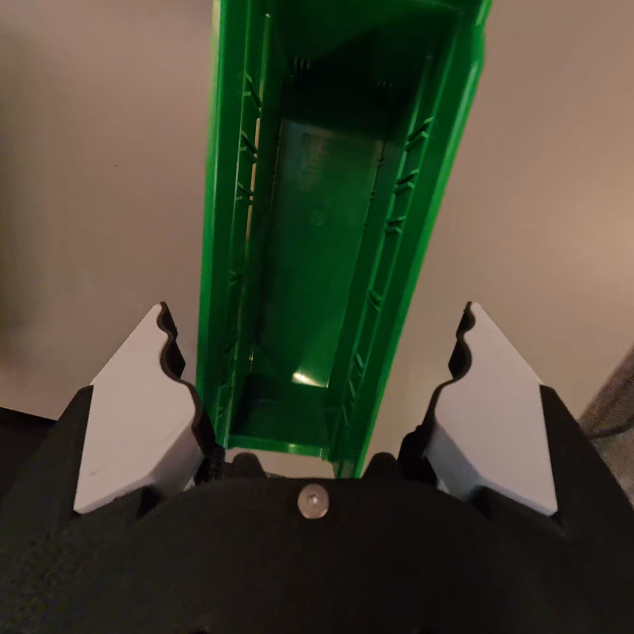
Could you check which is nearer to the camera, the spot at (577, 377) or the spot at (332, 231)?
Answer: The spot at (332, 231).
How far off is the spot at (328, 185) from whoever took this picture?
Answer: 8.0 inches.
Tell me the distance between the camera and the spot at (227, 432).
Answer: 7.7 inches.
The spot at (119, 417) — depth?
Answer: 2.7 inches.
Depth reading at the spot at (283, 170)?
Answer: 7.8 inches.
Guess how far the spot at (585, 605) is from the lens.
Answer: 1.6 inches.
